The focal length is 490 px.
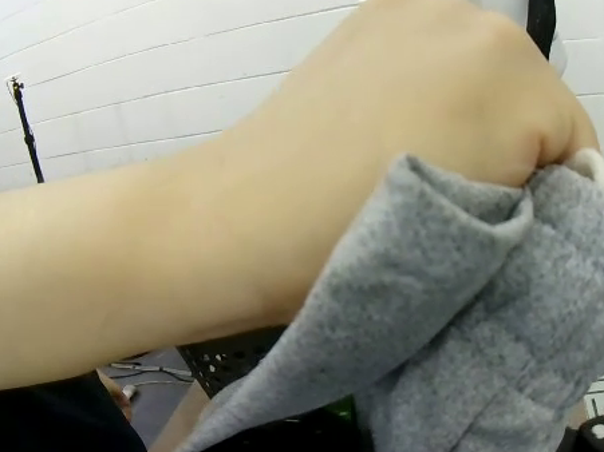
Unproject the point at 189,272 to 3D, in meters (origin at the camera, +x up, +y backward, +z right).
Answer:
(-0.013, -0.133, -0.032)

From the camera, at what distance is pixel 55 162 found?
2169mm

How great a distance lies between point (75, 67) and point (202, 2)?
0.71 meters

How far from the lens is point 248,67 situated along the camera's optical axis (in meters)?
1.71

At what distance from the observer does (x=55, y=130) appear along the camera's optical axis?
2.10 meters

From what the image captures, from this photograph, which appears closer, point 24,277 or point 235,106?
point 24,277

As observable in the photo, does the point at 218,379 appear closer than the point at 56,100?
Yes

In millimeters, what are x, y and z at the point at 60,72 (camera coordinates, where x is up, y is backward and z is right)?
(681, -1956, -1114)

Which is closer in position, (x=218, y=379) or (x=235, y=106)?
(x=218, y=379)

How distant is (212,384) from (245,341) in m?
0.10

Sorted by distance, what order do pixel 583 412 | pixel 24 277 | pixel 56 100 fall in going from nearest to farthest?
pixel 24 277 < pixel 583 412 < pixel 56 100

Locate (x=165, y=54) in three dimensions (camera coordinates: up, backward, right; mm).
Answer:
(670, -1783, -548)

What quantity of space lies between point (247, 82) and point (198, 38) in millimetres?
261

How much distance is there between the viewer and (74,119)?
2033 millimetres

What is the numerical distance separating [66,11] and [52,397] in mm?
1878

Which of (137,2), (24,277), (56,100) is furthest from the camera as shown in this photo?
(56,100)

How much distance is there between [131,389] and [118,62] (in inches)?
55.87

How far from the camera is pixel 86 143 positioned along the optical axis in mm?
2066

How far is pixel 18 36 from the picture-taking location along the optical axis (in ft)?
6.37

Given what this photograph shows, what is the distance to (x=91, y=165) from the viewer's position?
2107 millimetres

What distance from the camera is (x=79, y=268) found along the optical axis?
13.4cm

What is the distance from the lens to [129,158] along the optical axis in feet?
6.65

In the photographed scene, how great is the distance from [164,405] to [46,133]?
1386mm
